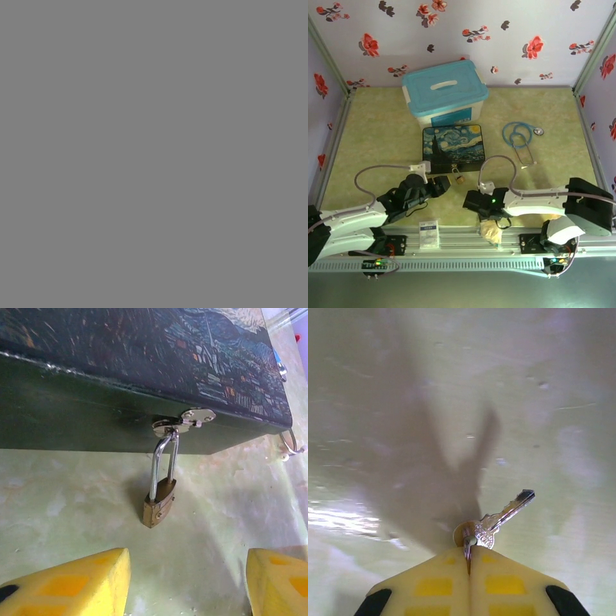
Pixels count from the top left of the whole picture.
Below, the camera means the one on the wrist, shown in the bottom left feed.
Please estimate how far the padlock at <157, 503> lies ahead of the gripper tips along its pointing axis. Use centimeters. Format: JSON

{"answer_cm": 6.5}

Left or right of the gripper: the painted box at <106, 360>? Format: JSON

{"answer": "left"}

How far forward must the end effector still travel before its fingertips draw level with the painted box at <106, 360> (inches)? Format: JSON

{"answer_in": 1.0}

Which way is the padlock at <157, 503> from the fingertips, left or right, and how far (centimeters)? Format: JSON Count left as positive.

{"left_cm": 2.0}

